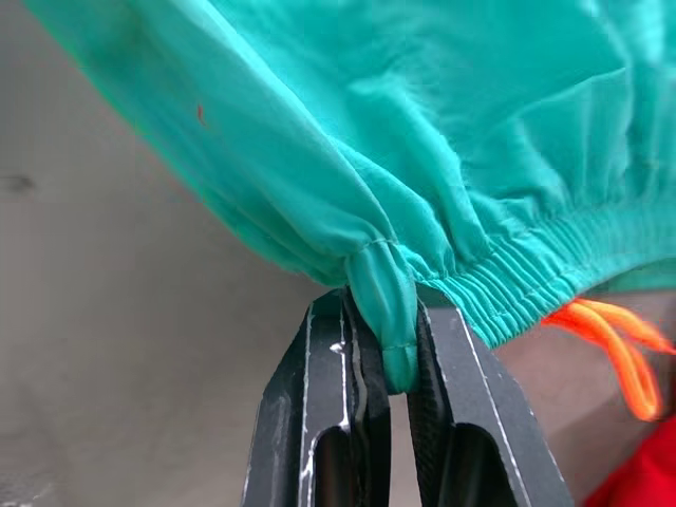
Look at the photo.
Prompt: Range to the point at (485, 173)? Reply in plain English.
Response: I'd estimate 118 millimetres.

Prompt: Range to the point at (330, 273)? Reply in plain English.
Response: I'd estimate 85 millimetres.

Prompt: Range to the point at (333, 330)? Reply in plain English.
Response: I'd estimate 72 millimetres.

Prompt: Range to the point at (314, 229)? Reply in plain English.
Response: I'd estimate 82 millimetres.

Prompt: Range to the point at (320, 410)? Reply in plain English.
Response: I'd estimate 61 millimetres.

